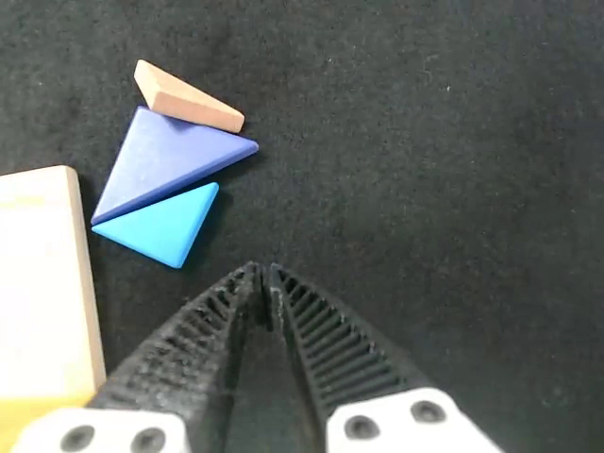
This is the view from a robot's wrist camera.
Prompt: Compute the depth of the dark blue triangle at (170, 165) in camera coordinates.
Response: 6.4 in

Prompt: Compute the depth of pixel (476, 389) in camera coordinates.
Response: 6.2 in

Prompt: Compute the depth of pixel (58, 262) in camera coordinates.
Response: 6.4 in

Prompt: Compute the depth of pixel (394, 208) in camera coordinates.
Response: 6.6 in

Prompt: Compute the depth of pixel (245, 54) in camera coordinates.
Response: 7.1 in

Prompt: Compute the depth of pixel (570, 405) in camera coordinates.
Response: 6.1 in

